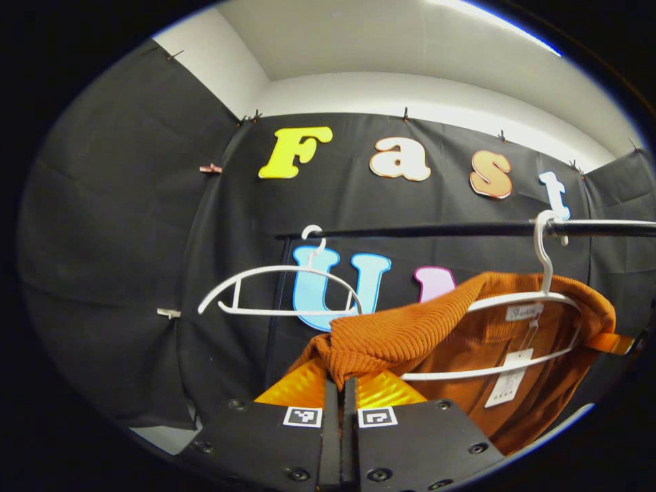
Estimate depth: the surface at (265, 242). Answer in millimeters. It's roughly 793 mm from the lens.
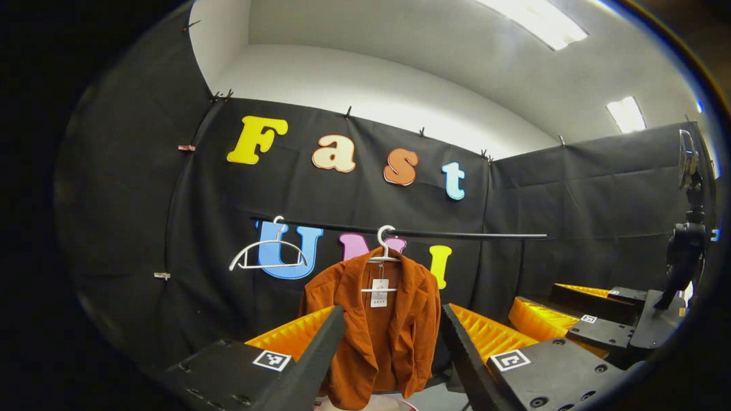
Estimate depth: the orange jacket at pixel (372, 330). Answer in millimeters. It's roughly 511 mm from the lens.
